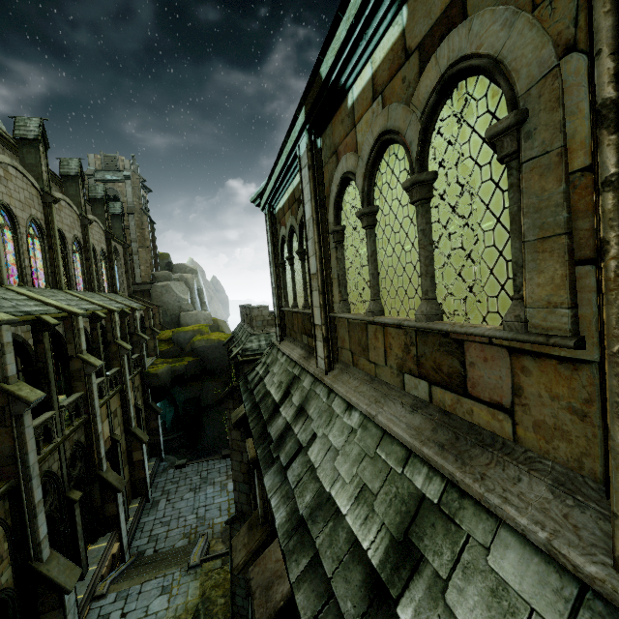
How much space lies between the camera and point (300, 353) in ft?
22.0

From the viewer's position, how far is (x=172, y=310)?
41.0m

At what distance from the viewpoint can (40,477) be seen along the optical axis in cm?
1195

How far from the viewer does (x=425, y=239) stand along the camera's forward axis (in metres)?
2.69

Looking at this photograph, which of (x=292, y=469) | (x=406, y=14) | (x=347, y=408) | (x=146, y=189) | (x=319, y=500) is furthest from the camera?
(x=146, y=189)

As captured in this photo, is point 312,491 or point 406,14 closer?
point 406,14

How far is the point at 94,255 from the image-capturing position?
1134 inches

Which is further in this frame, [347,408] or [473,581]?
[347,408]

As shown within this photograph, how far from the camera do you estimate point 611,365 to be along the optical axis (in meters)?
1.30

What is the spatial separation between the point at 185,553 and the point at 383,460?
19.3 m

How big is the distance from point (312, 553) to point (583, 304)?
3057mm

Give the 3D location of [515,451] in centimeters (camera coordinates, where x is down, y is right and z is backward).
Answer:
(91, 132, -199)

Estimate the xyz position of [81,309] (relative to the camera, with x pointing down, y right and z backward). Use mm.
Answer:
(-28, -13316, -18094)

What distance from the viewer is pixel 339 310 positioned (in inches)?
178

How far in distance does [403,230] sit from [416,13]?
769cm

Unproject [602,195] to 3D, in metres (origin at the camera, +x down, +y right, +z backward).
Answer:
(-0.47, 1.21, -1.29)

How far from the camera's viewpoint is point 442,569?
196 cm

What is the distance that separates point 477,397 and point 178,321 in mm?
42940

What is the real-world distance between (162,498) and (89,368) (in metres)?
12.9

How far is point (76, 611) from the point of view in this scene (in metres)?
11.6

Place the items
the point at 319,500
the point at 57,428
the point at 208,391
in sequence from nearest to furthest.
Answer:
the point at 319,500, the point at 57,428, the point at 208,391

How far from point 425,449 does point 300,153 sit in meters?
4.80
